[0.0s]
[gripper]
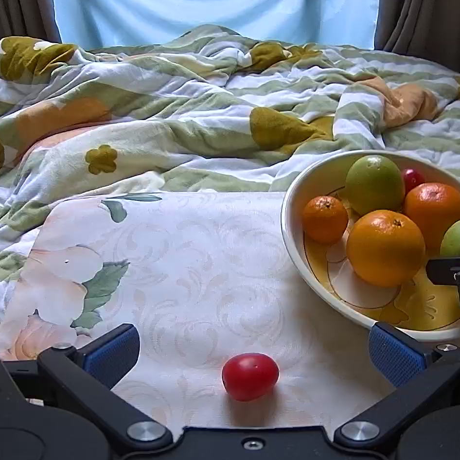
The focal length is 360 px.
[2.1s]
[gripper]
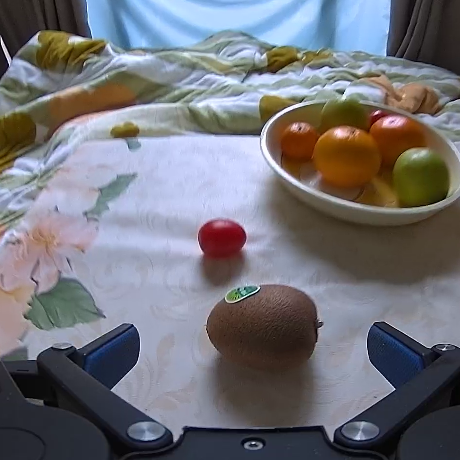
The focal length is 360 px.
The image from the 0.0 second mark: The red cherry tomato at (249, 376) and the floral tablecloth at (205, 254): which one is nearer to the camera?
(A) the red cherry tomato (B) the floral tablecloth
(A)
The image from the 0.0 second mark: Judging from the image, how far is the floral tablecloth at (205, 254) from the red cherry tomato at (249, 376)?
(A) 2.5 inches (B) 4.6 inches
(B)
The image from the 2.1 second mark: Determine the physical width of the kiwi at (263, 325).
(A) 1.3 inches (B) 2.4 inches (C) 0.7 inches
(B)
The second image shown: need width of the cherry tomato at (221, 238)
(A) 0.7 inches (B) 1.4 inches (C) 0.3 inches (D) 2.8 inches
(B)
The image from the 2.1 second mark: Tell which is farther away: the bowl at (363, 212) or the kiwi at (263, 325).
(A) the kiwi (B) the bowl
(B)
